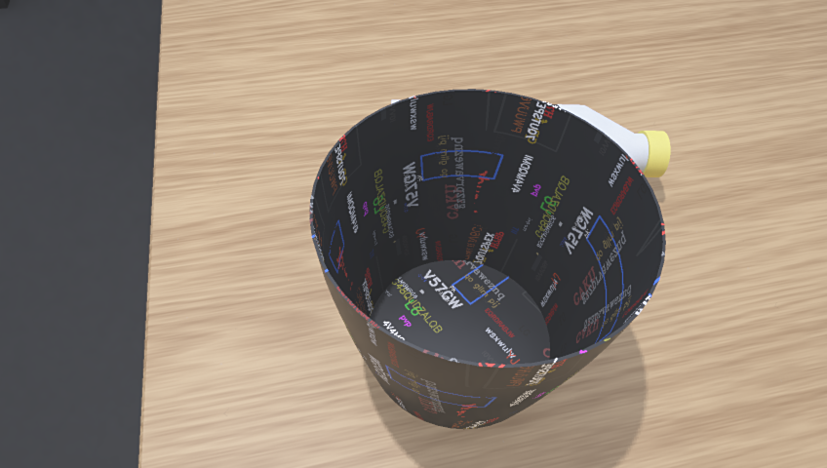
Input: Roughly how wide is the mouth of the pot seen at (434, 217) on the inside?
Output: 0.140 m
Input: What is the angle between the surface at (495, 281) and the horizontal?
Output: 0°
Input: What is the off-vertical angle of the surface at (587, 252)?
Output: 10°
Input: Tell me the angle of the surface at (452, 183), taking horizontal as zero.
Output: 80°
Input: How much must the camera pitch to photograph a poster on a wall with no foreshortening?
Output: 53°
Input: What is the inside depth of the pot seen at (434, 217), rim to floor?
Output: 0.115 m
